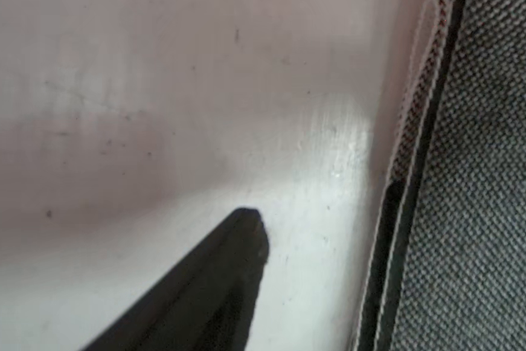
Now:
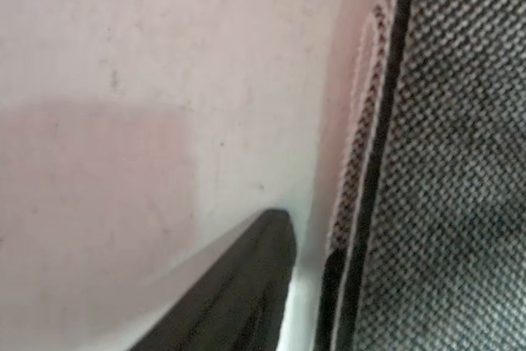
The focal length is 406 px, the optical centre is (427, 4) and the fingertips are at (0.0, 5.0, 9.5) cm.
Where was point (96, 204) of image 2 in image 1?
[216, 131]
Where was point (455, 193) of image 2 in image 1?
[490, 139]
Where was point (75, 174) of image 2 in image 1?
[204, 107]
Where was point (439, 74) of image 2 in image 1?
[487, 40]
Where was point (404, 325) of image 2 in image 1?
[446, 244]
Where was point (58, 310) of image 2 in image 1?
[179, 210]
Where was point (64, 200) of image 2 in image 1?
[194, 126]
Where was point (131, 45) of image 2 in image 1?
[251, 9]
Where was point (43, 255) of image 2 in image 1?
[175, 168]
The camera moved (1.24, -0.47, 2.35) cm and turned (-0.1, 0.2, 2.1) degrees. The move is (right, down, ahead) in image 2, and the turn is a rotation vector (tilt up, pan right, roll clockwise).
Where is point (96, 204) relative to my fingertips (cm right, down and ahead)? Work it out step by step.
Same point in image 1: (216, 131)
Lens distortion: small
Without the rotation = (216, 131) rotated by (0.1, -0.2, -2.1) degrees = (219, 138)
Disparity in x = 219 − 96 = 123 px
Pixels from centre = 219 − 427 = -208 px
Depth = (focal length × move right − pixels from centre × move ahead) ÷ disparity = (406 × 1.24 − (-208) × 2.35) ÷ 123 = (503.44 − (-488.8)) ÷ 123 = 992.24 ÷ 123 = 8.1 cm
Right of the camera ≈ -6.6 cm
Down from the camera ≈ 3.7 cm
Offset = (right, down, depth) − fingertips = (-6.6, 3.7, 8.1) − (0.0, 5.0, 9.5) = (-6.6, -1.3, -1.4) cm
Between the fingers? no
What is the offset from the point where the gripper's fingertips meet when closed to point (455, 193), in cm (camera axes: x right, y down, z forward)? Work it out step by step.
Same point in image 1: (490, 139)
Lens distortion: small
Without the rotation = (490, 139) rotated by (0.1, -0.2, -2.1) degrees = (493, 136)
Disparity in y = 136 − 193 = -57 px
Pixels from centre = 136 − 4 = 132 px
Depth = (focal length × move down − pixels from centre × move ahead) ÷ disparity = (406 × (-0.47) − 132 × 2.35) ÷ (-57) = (-190.82 − 310.2) ÷ (-57) = -501.02 ÷ (-57) = 8.8 cm
Right of the camera ≈ 0.6 cm
Down from the camera ≈ 3.8 cm
Offset = (right, down, depth) − fingertips = (0.6, 3.8, 8.8) − (0.0, 5.0, 9.5) = (0.6, -1.2, -0.7) cm
Between the fingers? maybe
